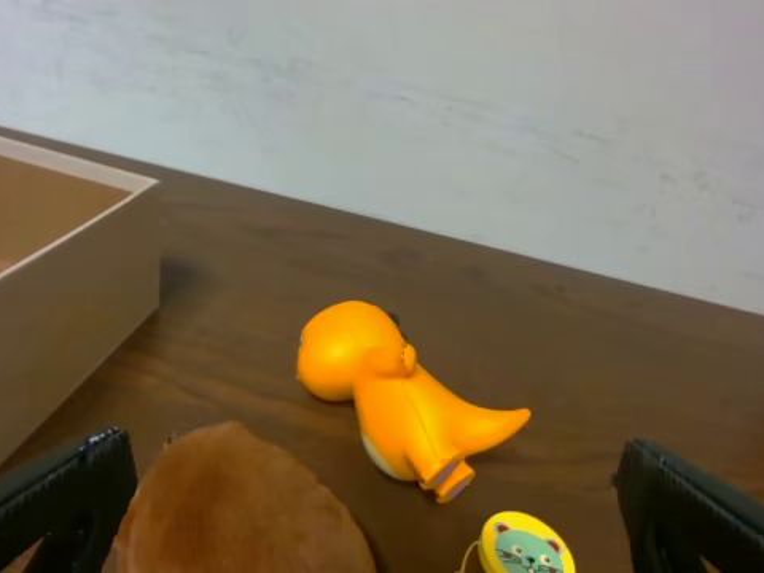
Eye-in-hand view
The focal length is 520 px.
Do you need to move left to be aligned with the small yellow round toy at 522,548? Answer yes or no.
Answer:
No.
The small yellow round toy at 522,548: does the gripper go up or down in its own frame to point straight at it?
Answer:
down
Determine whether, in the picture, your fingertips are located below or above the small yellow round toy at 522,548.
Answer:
Above.
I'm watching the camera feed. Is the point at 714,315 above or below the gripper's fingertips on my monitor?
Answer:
Above.
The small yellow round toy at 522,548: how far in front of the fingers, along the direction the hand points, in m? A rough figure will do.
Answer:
0.12
